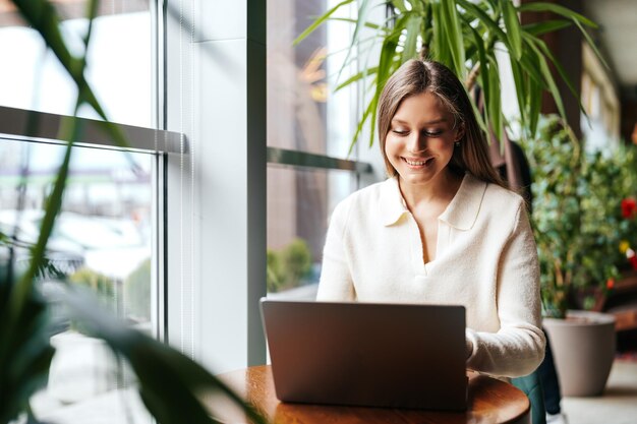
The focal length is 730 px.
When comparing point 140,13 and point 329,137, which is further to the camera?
point 329,137

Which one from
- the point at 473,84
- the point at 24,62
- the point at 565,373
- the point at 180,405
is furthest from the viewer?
the point at 565,373

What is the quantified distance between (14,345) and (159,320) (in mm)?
1817

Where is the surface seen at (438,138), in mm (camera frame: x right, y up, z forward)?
(266, 163, 1635)

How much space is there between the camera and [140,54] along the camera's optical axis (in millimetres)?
1980

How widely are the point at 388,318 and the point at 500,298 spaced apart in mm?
554

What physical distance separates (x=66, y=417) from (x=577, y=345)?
3.13 metres

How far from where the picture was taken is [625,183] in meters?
4.83

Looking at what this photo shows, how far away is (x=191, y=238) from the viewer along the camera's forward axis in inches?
83.5

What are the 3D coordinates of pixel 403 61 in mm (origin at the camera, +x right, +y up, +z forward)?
(253, 448, 2186)

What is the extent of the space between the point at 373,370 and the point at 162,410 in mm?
889

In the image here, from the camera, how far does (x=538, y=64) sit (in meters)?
2.27

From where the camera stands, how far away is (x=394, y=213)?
1751mm

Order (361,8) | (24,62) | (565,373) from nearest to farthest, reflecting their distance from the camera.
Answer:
(24,62), (361,8), (565,373)

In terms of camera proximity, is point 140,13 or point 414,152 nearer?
point 414,152

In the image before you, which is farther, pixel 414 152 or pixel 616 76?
pixel 616 76

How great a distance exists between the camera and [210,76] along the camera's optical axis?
2.09 m

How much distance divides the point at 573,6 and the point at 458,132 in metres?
5.37

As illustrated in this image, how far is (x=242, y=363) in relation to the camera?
2.10 m

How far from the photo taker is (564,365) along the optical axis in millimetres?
4070

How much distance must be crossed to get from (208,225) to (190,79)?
0.42 meters

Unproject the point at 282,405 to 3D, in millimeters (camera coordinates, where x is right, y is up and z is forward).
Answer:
(-62, -332, 1260)

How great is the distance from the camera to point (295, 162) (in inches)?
109
